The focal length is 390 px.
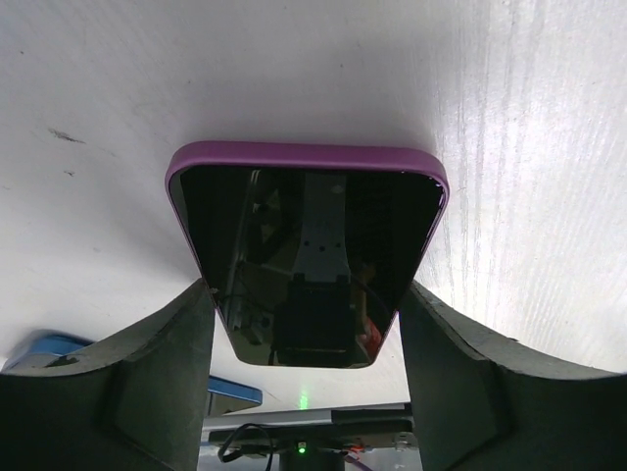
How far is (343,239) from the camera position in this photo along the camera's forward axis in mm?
109

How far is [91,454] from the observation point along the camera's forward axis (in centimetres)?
6.3

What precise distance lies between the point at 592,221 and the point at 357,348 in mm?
101

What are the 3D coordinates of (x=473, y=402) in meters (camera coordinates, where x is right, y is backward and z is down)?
(0.030, -0.073, 0.031)

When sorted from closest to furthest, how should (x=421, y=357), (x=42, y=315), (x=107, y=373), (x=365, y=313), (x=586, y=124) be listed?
(x=107, y=373), (x=586, y=124), (x=421, y=357), (x=365, y=313), (x=42, y=315)

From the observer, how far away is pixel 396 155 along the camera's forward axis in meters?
0.090

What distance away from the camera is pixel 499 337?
0.089 metres

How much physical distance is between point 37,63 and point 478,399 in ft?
0.358

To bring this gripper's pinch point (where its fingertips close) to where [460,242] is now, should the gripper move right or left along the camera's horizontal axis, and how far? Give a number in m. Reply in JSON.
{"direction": "right", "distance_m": 0.049}

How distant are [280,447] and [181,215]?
323 mm

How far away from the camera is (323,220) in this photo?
0.102 meters

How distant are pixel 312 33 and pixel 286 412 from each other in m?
0.324

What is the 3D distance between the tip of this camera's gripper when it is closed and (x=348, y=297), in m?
0.020

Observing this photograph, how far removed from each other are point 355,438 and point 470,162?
0.327 meters

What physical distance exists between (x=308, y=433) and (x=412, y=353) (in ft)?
0.891

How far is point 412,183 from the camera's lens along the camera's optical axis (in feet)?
0.297

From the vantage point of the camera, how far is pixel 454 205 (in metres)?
0.110

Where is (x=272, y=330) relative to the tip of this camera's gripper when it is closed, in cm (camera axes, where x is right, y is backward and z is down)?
(-1.6, -0.9, 1.9)

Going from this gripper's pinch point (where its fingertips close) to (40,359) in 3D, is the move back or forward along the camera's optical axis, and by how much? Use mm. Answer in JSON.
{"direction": "forward", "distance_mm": 34}

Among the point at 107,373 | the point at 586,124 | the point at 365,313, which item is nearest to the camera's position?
the point at 107,373

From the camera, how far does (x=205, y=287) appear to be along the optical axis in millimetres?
131

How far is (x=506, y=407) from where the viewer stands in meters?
0.061

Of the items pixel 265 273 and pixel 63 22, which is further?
pixel 265 273

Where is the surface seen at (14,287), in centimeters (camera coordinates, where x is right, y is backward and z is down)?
(-12.2, -15.3, 1.9)

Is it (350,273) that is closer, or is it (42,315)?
(350,273)

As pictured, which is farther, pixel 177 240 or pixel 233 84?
pixel 177 240

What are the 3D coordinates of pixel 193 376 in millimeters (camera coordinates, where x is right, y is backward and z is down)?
(-34, -106, 37)
